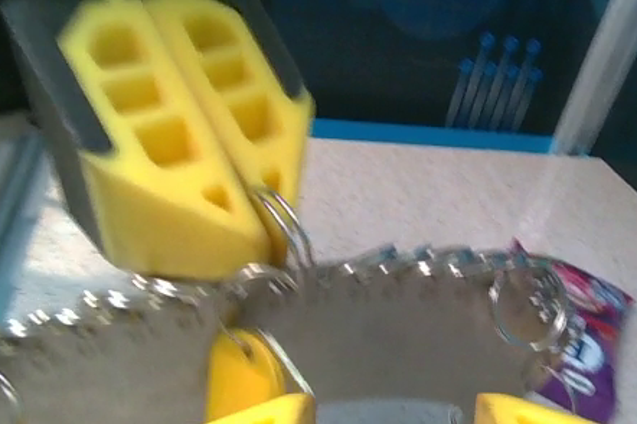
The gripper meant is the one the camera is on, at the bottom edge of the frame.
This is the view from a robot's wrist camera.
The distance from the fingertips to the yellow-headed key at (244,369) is 1.5 inches.
